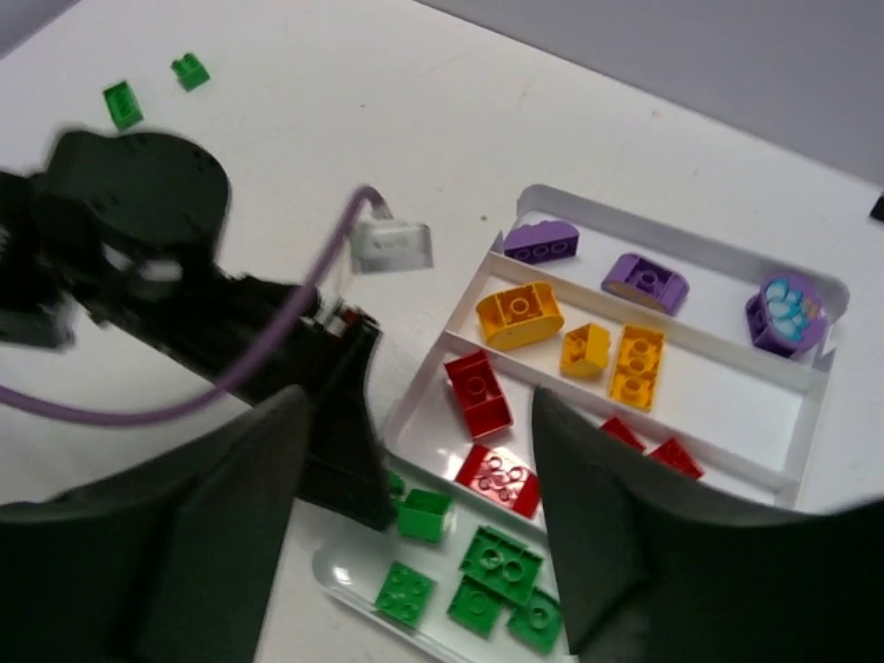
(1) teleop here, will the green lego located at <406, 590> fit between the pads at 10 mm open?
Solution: No.
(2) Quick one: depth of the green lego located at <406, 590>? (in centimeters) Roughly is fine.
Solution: 36 cm.
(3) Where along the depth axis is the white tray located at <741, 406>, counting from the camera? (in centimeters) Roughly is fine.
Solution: 40 cm.
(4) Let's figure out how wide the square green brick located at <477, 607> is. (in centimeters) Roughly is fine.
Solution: 3 cm.
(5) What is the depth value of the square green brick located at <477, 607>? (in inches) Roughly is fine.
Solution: 14 in.
